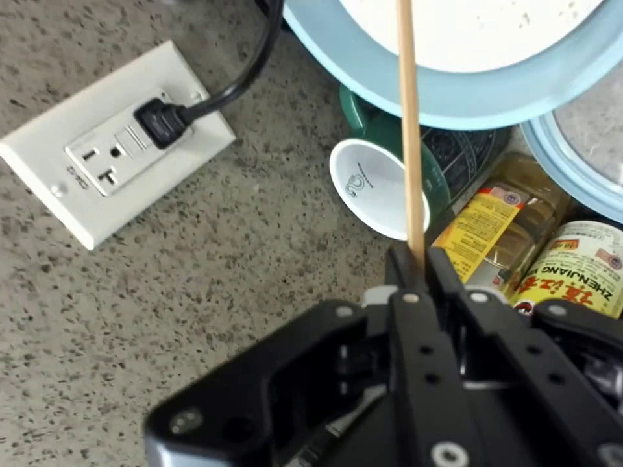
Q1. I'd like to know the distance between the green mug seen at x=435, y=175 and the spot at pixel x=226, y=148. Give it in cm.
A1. 14 centimetres.

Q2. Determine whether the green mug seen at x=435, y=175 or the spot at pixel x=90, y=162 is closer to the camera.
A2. The spot at pixel x=90, y=162.

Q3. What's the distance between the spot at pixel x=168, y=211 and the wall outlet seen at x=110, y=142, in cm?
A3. 5 centimetres.

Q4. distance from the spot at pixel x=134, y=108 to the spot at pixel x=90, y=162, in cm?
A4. 4 centimetres.

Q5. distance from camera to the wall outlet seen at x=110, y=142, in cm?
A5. 27 centimetres.

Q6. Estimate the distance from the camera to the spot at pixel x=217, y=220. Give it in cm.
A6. 31 centimetres.

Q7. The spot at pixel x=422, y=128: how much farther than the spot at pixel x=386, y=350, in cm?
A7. 19 centimetres.

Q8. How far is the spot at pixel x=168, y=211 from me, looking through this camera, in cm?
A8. 30 centimetres.

